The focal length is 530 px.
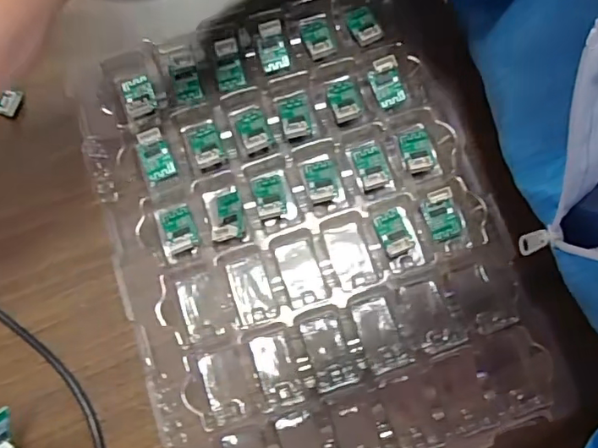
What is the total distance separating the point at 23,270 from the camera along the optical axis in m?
0.31

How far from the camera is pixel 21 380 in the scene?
295 millimetres

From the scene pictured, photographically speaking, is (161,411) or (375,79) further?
(375,79)

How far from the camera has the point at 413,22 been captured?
338 mm

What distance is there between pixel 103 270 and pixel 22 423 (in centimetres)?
9.3

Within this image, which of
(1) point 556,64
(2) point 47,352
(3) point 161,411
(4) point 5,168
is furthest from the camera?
(4) point 5,168

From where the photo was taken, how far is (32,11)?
206mm

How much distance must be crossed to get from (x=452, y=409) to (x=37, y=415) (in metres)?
0.23

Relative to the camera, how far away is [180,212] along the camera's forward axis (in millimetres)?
314

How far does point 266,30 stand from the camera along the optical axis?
0.34m

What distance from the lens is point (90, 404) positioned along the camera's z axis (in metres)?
0.29

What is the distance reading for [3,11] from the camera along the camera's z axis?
20.1 centimetres

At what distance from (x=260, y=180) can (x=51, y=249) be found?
0.13 m

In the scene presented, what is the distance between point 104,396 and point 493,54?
10.83 inches

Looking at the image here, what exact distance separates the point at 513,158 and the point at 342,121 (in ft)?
0.33

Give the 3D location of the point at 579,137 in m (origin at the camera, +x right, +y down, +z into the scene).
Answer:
(0.111, -0.034, 0.211)

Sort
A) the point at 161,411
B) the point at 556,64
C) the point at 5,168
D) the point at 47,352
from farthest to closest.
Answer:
the point at 5,168
the point at 47,352
the point at 161,411
the point at 556,64

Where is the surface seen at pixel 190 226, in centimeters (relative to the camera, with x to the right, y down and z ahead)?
(-6.2, 0.2, 31.1)

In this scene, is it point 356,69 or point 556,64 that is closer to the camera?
point 556,64

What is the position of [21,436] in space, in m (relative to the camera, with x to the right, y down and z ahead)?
(-0.151, 0.117, 0.288)

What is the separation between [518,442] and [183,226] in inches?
8.69

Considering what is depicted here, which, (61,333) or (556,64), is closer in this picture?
(556,64)

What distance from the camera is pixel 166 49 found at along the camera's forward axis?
0.34 m
